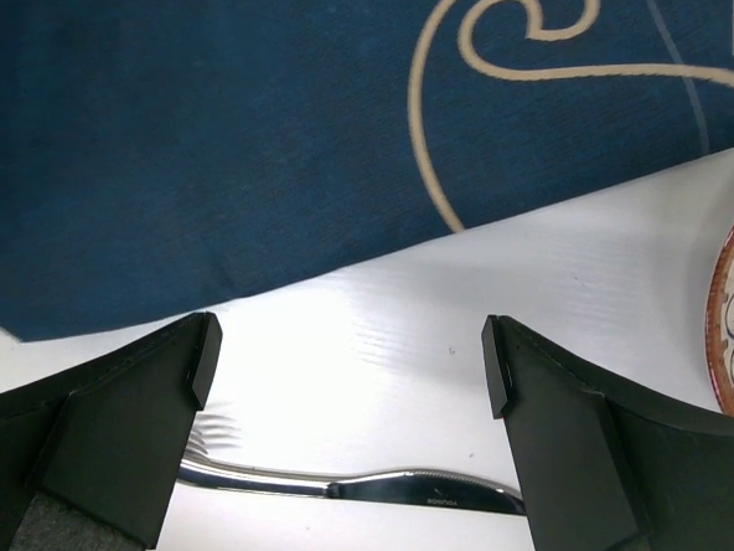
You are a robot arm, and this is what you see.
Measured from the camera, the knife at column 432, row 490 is 11.1 in away.
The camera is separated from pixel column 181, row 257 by 10.7 in.
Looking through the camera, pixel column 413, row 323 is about 10.2 in away.
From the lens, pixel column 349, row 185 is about 9.6 in away.
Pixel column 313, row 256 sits 10.1 in from the camera.
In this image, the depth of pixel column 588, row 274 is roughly 9.2 in.
